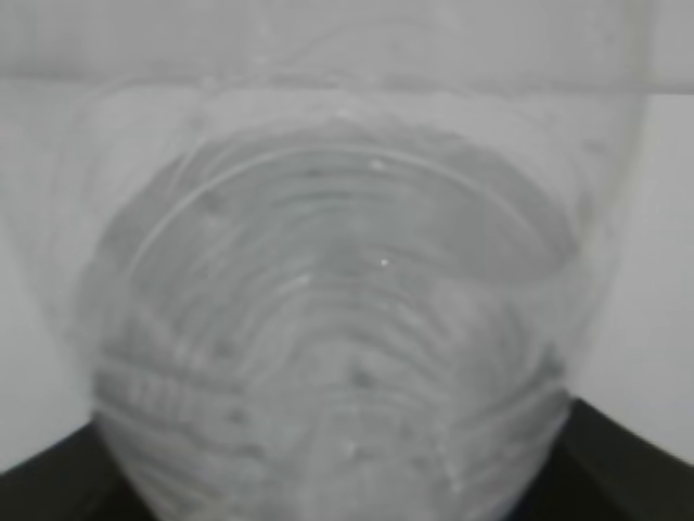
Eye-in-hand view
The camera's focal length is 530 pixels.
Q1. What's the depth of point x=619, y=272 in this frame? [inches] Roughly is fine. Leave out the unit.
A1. 10

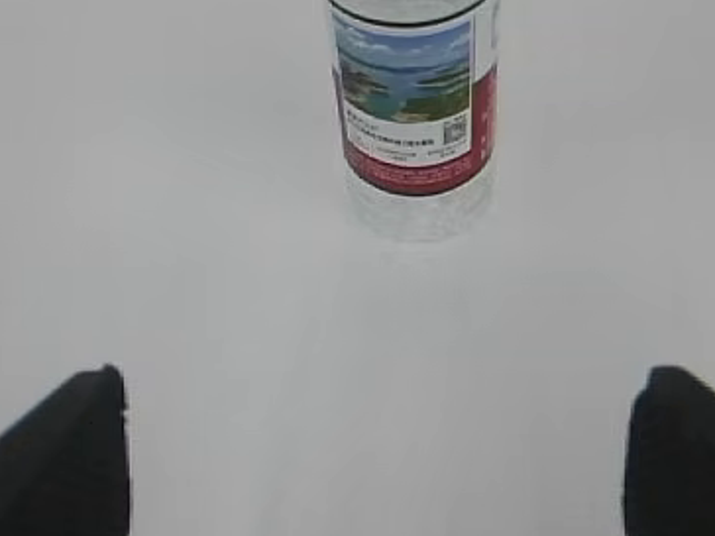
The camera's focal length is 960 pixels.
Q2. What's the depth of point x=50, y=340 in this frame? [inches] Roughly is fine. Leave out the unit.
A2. 15

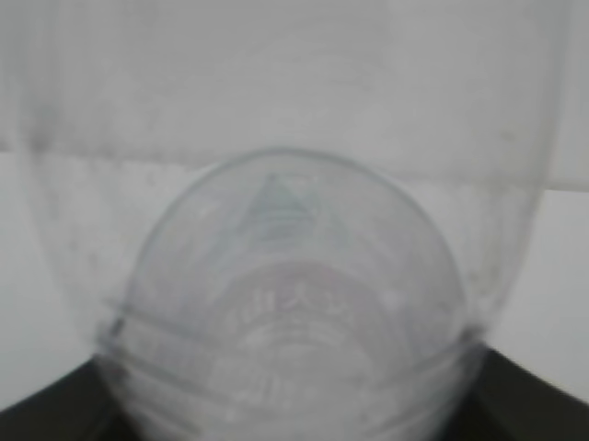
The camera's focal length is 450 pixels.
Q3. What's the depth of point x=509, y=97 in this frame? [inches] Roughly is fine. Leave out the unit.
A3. 16

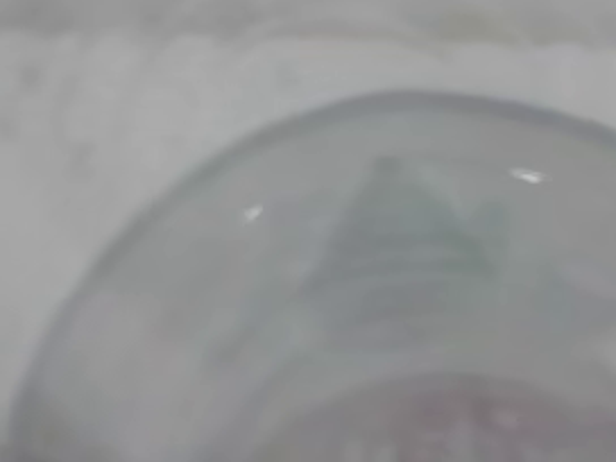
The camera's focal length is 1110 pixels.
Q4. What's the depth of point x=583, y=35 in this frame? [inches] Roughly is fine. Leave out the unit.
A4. 13

